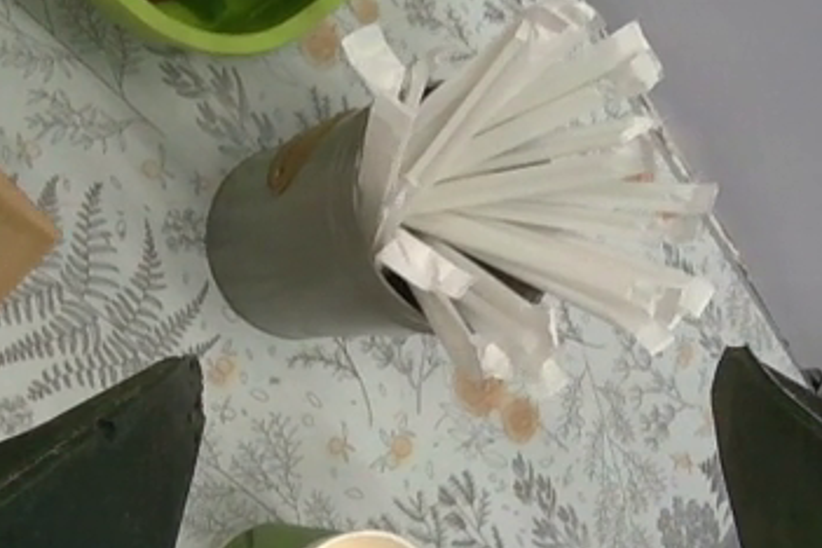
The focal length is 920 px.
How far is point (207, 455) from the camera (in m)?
0.464
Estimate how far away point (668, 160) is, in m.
0.689
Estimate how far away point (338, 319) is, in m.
0.412
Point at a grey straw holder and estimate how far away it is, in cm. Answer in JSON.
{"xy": [291, 249], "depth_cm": 39.8}
